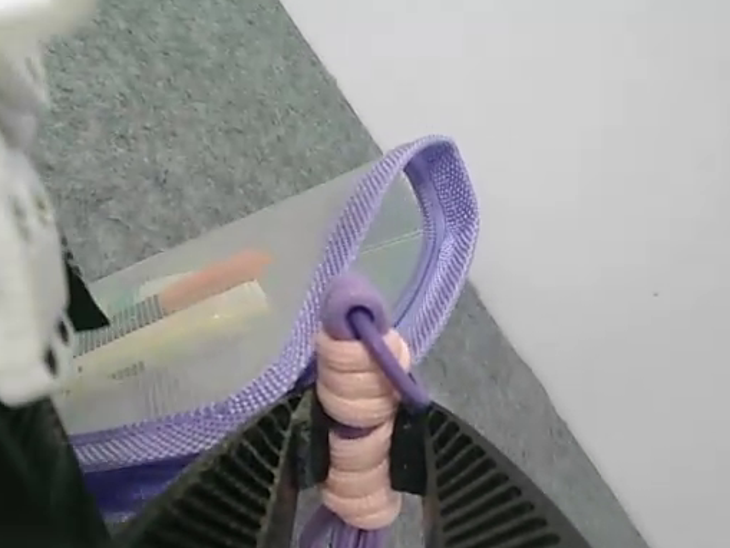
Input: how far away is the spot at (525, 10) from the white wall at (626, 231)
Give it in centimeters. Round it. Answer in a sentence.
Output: The segment joining the white wall at (626, 231) and the spot at (525, 10) has a length of 18 centimeters.
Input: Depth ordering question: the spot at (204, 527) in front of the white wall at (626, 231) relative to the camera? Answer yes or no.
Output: Yes.
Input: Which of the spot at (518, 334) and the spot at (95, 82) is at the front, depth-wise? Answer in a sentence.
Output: Of the spot at (518, 334) and the spot at (95, 82), the lower depth value goes to the spot at (95, 82).
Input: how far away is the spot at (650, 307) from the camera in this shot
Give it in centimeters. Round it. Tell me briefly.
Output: The depth at the spot at (650, 307) is 48 centimeters.
